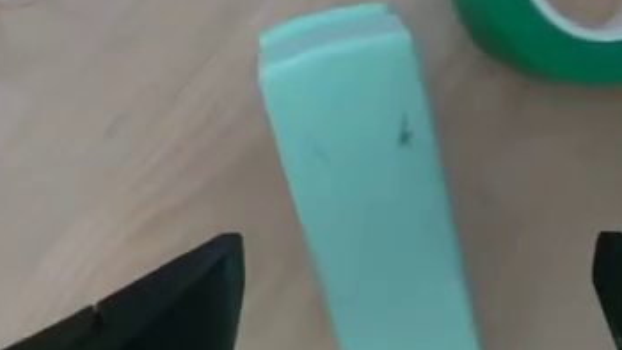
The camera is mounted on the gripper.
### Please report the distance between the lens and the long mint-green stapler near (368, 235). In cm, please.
That's 10.1 cm.

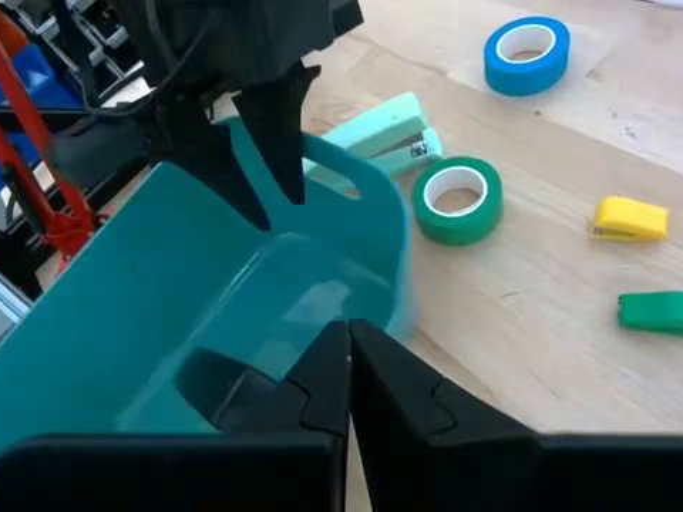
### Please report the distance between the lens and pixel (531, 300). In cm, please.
That's 30.5 cm.

